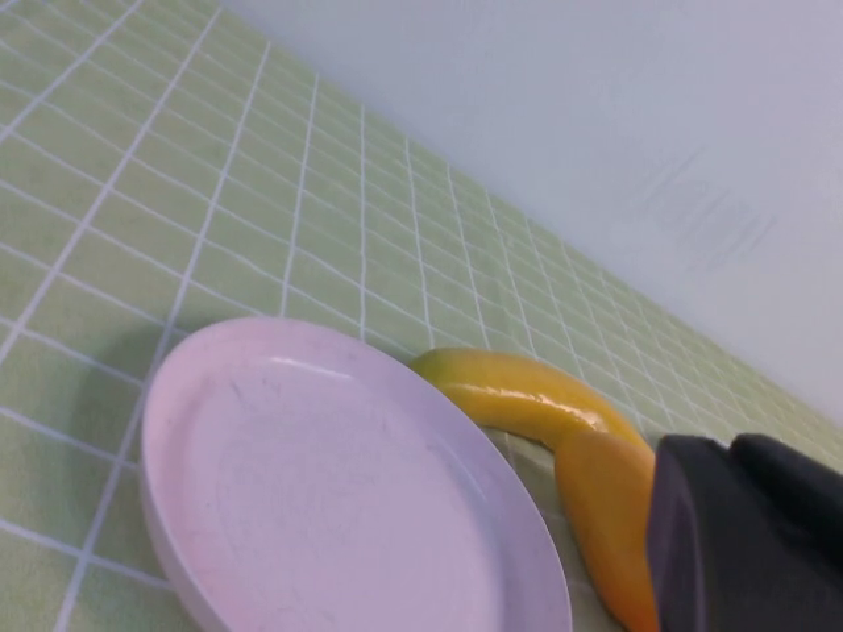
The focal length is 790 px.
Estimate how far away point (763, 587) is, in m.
0.07
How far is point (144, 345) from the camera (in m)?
0.32
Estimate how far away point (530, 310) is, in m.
0.62
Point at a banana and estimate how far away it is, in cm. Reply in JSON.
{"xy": [519, 395], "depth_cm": 43.0}
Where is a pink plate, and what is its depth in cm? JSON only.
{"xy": [323, 497], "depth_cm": 31.4}
